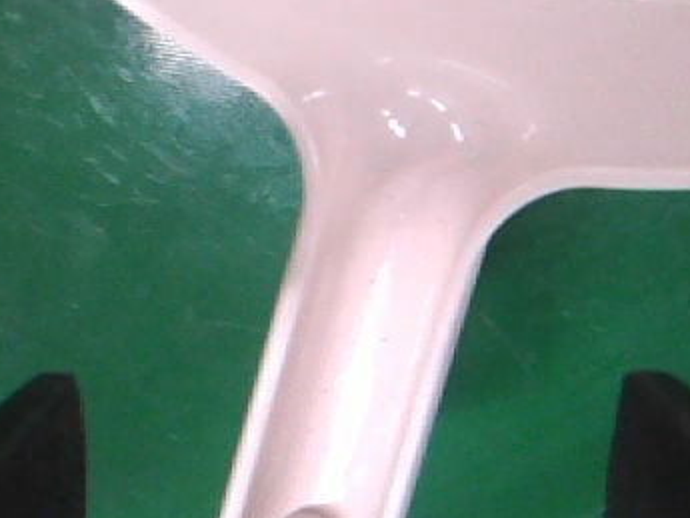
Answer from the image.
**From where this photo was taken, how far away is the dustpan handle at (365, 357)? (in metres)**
around 0.155 m

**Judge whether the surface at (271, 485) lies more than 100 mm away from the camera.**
yes

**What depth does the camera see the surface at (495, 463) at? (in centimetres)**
around 26.2 cm

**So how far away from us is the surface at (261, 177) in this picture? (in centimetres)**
around 23.6 cm

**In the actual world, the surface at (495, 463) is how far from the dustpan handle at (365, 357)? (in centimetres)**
around 11.9 cm

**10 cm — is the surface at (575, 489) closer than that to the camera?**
no

